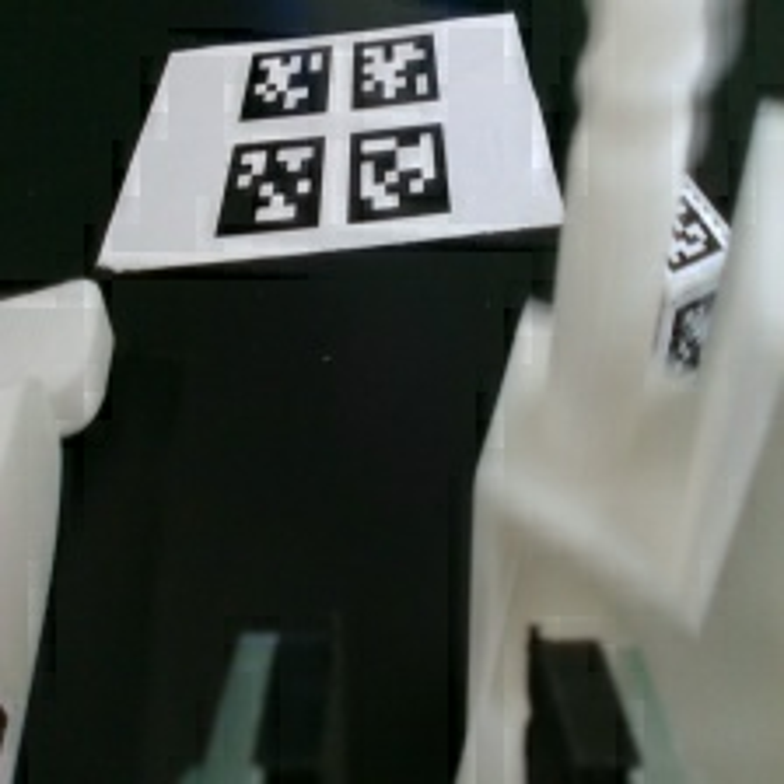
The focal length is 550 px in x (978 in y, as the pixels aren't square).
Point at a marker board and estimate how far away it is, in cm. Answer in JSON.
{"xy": [334, 141], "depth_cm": 29.1}
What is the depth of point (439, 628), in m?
0.163
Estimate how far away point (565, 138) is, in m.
0.279
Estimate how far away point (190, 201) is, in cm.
27.3
